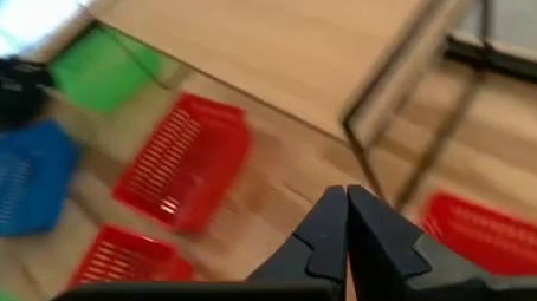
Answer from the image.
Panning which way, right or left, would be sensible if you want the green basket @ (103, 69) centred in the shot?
left
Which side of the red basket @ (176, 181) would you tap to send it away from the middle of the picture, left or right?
right
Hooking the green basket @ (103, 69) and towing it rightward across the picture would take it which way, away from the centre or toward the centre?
toward the centre
